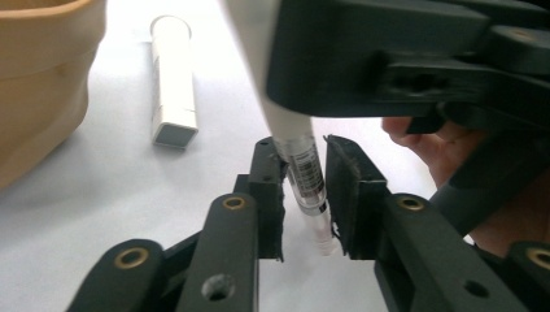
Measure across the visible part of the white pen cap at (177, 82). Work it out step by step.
Real size ~ 2.0 cm
Edge pixels: (156, 82), (192, 82)
Size in the image = 192 - 156 = 36 px
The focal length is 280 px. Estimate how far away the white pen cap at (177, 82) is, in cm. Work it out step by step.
Distance = focal length * real size / size in the image = 280 * 2.0 / 36 = 15.6 cm
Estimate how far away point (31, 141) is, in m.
0.09
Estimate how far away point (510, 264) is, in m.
0.06
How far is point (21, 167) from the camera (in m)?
0.10
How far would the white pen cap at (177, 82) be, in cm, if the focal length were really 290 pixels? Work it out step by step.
Distance = focal length * real size / size in the image = 290 * 2.0 / 36 = 16.1 cm
